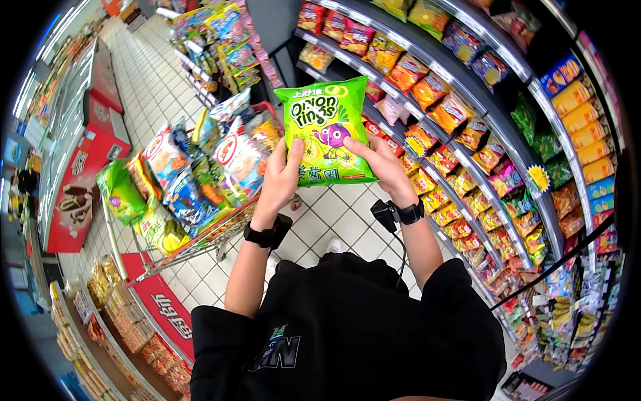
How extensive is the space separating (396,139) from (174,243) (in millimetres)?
1176

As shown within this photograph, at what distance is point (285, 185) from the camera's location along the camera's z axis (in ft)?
1.070

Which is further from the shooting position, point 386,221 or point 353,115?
point 386,221

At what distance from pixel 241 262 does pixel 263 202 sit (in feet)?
0.384

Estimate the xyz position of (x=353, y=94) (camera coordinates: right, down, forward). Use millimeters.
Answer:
(58, -167, 295)

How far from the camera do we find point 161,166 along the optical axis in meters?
0.512

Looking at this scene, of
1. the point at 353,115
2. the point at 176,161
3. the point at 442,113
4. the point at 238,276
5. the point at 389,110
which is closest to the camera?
the point at 353,115

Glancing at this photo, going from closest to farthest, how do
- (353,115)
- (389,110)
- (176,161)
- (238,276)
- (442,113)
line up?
(353,115), (238,276), (176,161), (442,113), (389,110)

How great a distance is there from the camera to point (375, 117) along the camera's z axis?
1.087 meters

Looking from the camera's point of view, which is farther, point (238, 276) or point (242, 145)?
point (242, 145)

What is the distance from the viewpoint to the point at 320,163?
32.4 centimetres

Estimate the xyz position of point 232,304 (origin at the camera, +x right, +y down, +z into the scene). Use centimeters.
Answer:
(-16.1, 19.8, 33.3)

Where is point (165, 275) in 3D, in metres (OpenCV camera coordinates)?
(-1.337, 0.668, 1.378)

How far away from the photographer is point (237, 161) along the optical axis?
612 millimetres

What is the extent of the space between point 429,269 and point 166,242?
77.1 cm

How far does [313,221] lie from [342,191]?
32.1 cm

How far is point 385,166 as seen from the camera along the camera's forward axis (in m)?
0.317

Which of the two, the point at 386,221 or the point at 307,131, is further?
the point at 386,221

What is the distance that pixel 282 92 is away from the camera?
0.319m

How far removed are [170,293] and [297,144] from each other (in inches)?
71.38

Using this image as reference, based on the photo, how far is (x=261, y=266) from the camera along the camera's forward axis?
360mm

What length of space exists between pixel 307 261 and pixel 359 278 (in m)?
1.063

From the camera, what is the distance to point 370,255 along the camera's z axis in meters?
1.386
